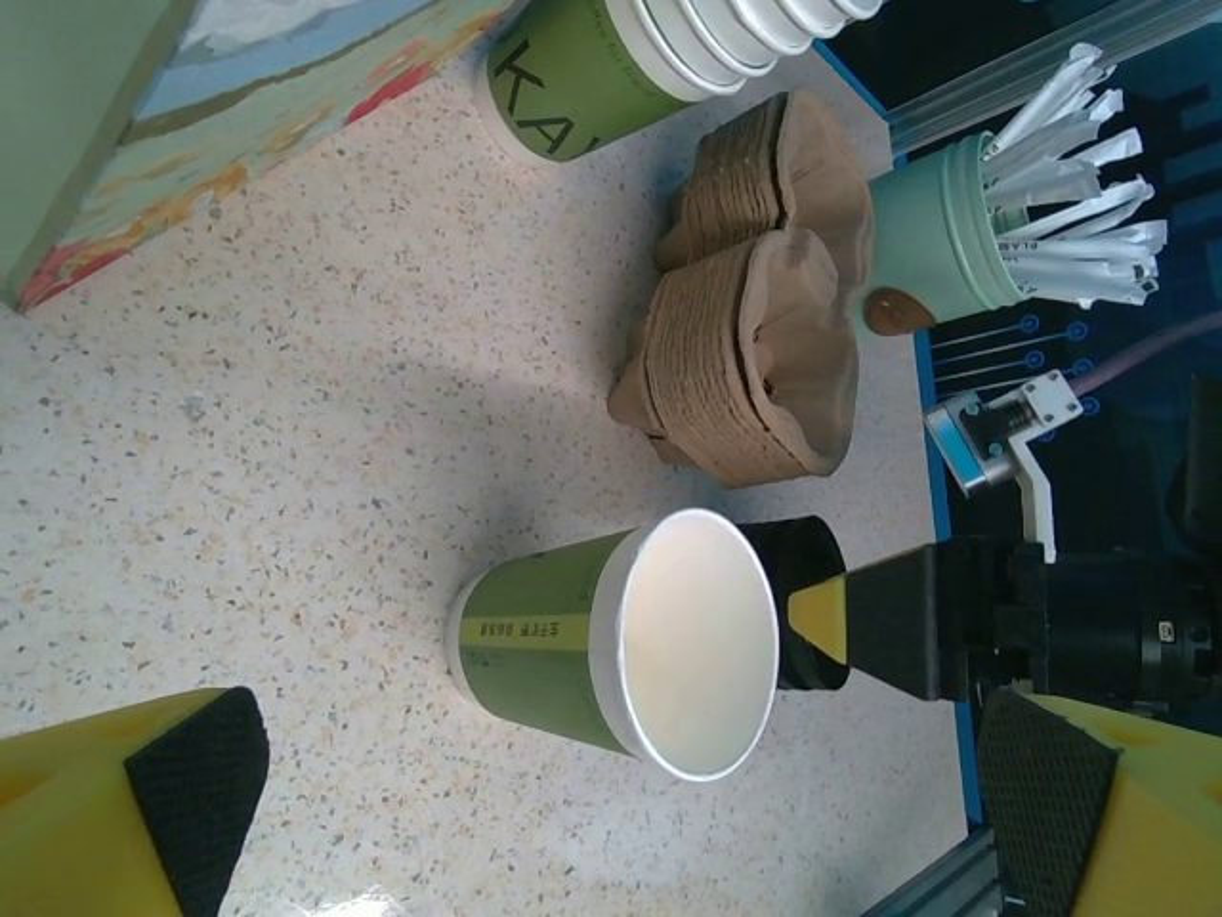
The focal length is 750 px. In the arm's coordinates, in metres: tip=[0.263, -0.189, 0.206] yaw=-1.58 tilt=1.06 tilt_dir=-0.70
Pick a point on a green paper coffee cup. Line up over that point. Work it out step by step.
Green paper coffee cup: at (583, 71)
Going straight down, the gripper lands at: (136, 682)
Offset right in the picture ~ 0.107 m
Offset up in the picture ~ 0.247 m
Picture right, in the arm's axes = (cos(yaw), sin(yaw)) = (cos(-1.58), sin(-1.58)) = (-0.009, -1.000)
Picture up, in the arm's axes = (-sin(yaw), cos(yaw)) = (1.000, -0.009)
Move = offset right * picture right + offset up * picture up = 0.107 * (-0.009, -1.000) + 0.247 * (1.000, -0.009) = (0.246, -0.109) m
New position = tip + move = (0.263, -0.189) + (0.246, -0.109) = (0.509, -0.298) m
Distance to move = sqrt(0.246**2 + (-0.109)**2) = 0.269 m
Lined up to begin with (within 0.02 m)? 0.269 >= 0.02, so no
